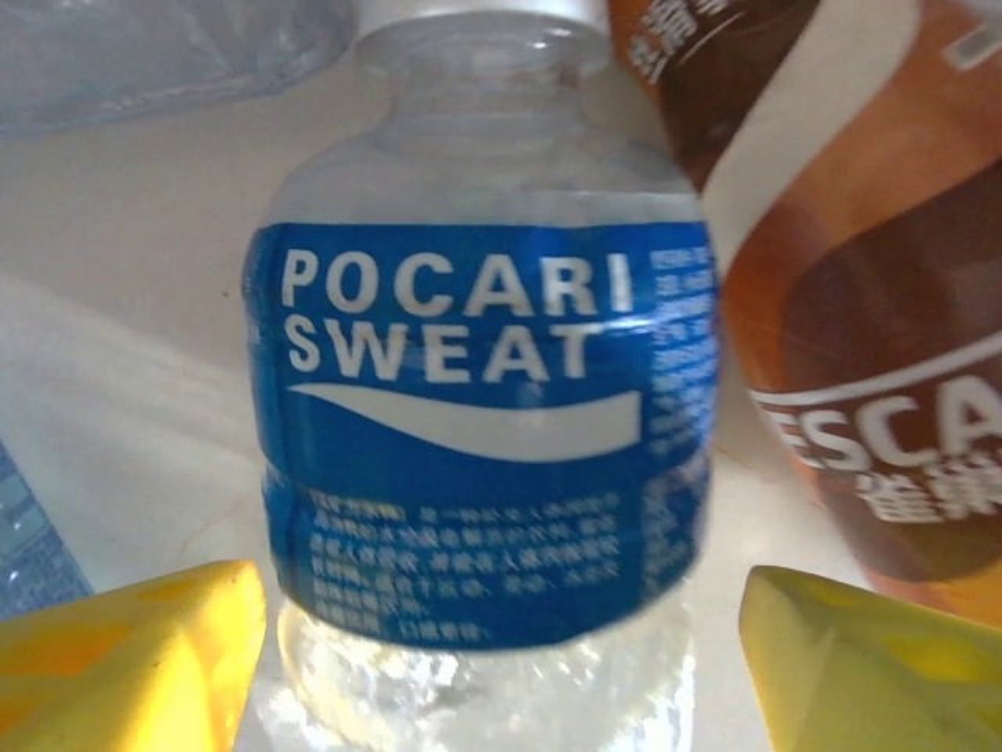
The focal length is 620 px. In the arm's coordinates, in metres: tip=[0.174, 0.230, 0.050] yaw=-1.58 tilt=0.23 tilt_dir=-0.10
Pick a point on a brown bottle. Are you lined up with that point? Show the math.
Brown bottle: at (833, 126)
Going straight down, the gripper lands at: (502, 505)
Offset right in the picture ≈ 0.039 m
Offset up in the picture ≈ 0.067 m
Picture right, in the arm's axes = (cos(yaw), sin(yaw)) = (cos(-1.58), sin(-1.58)) = (-0.009, -1.000)
Picture up, in the arm's axes = (-sin(yaw), cos(yaw)) = (1.000, -0.009)
Move = offset right × picture right + offset up × picture up = 0.039 × (-0.009, -1.000) + 0.067 × (1.000, -0.009) = (0.067, -0.040) m
Target = tip + move = (0.174, 0.230) + (0.067, -0.040) = (0.241, 0.190) m
Length of the move = √(0.067² + (-0.040)²) = 0.078 m
Lined up (within 0.02 m)? 0.078 ≥ 0.02, so no
